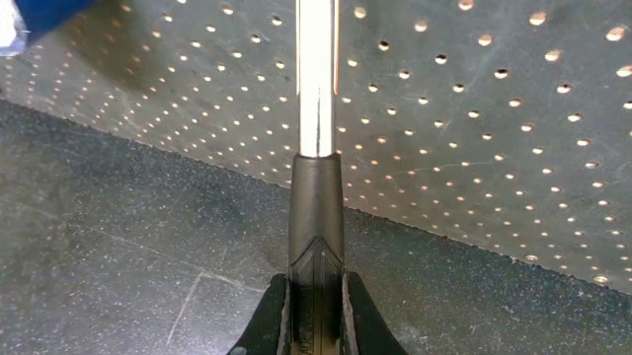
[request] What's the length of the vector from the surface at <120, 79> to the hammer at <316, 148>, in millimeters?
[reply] 225 millimeters
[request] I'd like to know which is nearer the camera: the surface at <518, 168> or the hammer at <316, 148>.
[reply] the hammer at <316, 148>
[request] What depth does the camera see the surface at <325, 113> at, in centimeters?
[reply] 8.4 centimeters
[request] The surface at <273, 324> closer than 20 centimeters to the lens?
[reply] yes
